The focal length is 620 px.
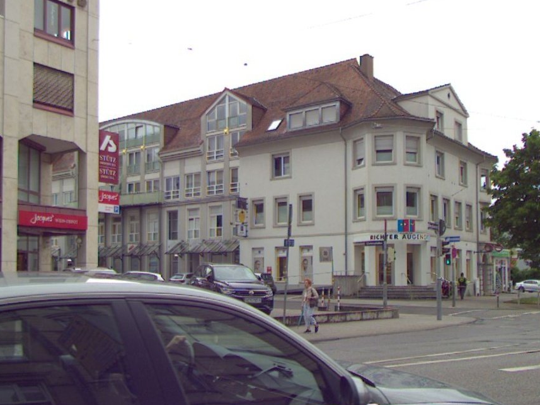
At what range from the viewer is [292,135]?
149 ft

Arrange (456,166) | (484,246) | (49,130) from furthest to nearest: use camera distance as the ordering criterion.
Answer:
1. (484,246)
2. (456,166)
3. (49,130)

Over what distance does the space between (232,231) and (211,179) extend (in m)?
4.76

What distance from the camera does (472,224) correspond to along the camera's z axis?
52.7 metres

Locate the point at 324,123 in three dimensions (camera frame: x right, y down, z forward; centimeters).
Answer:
(365, -512, 4344)

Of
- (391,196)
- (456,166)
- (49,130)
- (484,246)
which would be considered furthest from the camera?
(484,246)

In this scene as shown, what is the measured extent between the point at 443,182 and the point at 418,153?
22.5ft

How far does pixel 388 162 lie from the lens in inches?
1613

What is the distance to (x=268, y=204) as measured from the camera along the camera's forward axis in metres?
46.5

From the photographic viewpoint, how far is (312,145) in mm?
44670

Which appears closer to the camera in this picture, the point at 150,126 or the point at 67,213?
the point at 67,213

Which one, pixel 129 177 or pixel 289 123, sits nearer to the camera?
pixel 289 123

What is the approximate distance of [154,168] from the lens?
55455 mm

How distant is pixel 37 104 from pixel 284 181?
2261cm

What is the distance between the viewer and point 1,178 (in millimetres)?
24593

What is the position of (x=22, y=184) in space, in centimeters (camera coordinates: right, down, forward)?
(-1125, -79, 2741)

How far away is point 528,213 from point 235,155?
2169 centimetres

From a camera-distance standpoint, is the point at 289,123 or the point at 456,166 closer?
the point at 289,123

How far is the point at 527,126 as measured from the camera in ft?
133

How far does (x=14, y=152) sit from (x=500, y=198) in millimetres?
28703

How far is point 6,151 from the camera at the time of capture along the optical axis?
979 inches

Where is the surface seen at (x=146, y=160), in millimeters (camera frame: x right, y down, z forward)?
(-11448, -3686, 56749)

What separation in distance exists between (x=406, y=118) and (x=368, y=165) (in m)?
3.72
